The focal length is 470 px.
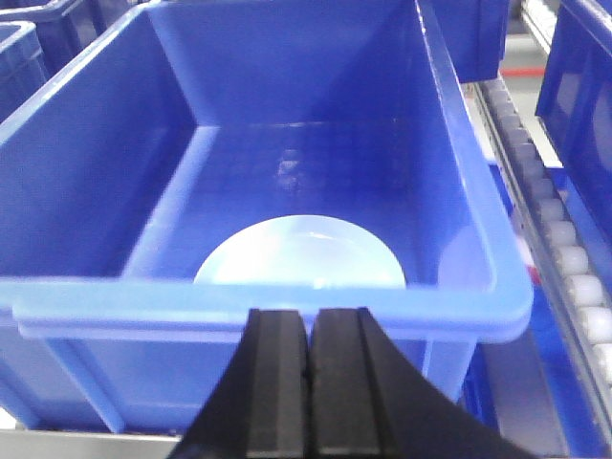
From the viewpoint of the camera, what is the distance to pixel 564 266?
450 millimetres

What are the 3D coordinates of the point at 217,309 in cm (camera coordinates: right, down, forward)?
(-4.0, 4.4, 21.6)

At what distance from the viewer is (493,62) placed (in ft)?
2.062

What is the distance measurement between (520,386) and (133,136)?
452 mm

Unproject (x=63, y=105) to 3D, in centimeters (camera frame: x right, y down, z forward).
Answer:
(-21.0, -9.4, 41.5)

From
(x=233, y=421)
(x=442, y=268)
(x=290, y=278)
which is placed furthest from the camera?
(x=290, y=278)

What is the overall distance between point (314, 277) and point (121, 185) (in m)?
0.237

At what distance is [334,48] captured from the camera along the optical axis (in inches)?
23.20

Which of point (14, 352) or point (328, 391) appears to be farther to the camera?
point (14, 352)

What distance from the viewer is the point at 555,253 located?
0.465m

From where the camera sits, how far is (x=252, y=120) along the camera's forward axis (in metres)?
0.662

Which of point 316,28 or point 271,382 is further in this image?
point 316,28

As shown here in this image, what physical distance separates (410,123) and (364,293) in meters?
0.355

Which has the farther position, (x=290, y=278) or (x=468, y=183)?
(x=290, y=278)

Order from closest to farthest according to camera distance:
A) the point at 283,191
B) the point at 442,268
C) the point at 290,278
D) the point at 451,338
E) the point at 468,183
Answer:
the point at 451,338
the point at 468,183
the point at 442,268
the point at 290,278
the point at 283,191

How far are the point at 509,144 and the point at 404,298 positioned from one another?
47.2cm

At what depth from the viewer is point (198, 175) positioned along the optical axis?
1.920 feet

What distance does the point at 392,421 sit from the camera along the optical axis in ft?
0.230

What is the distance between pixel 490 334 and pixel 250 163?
1.423 ft

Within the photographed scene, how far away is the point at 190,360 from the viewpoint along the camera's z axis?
0.257m

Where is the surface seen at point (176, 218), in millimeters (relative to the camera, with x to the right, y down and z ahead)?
(-141, 5, 520)

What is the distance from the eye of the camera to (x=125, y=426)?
0.324 meters

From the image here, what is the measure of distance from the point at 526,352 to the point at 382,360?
31.9cm
